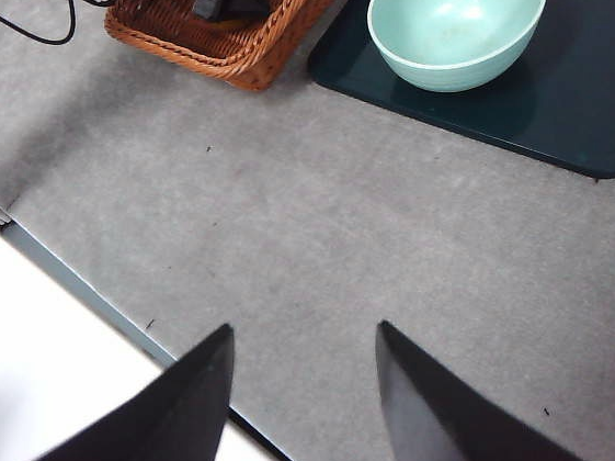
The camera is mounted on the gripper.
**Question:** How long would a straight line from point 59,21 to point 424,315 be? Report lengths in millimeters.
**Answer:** 552

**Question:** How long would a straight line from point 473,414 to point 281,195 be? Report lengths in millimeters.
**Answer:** 318

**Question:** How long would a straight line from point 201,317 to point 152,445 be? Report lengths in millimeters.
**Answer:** 299

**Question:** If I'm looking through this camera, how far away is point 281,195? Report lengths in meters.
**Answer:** 0.389

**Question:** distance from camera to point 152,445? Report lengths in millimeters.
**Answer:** 74

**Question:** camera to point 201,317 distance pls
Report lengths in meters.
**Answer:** 0.366

